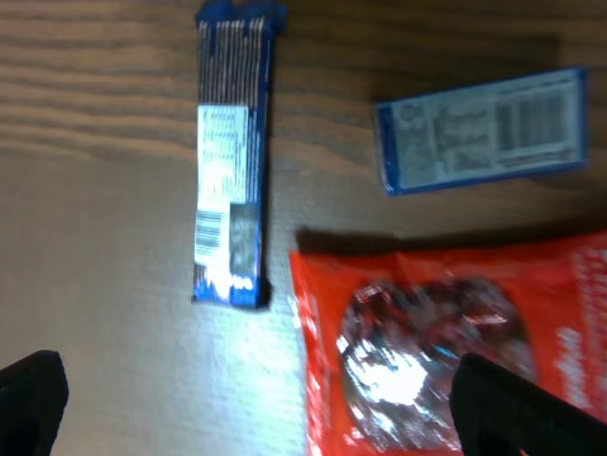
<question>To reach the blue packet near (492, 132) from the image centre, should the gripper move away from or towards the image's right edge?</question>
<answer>towards</answer>
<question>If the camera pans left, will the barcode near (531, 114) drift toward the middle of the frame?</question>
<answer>no</answer>
